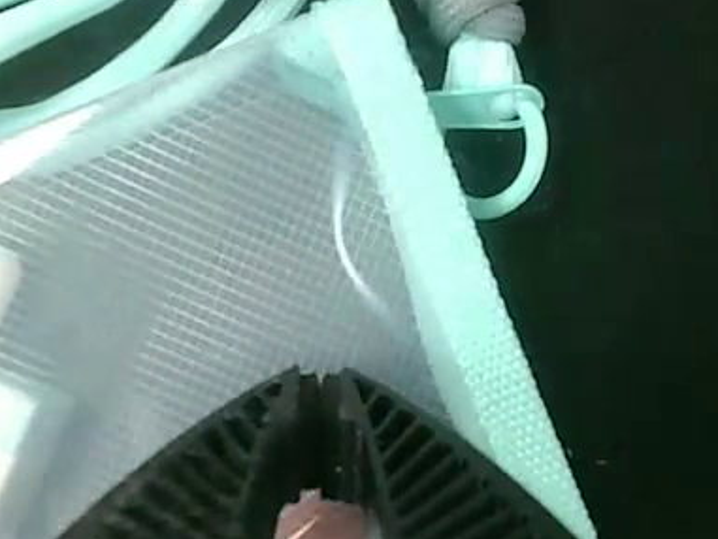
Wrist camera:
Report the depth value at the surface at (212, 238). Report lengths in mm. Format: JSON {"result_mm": 141}
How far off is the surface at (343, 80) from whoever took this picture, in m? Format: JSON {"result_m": 0.135}
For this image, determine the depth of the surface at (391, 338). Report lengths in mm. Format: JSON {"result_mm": 140}
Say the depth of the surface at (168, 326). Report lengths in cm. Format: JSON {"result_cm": 14.1}
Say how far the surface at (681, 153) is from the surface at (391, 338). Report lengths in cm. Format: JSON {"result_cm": 5.7}
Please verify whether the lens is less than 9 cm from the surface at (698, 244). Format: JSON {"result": false}
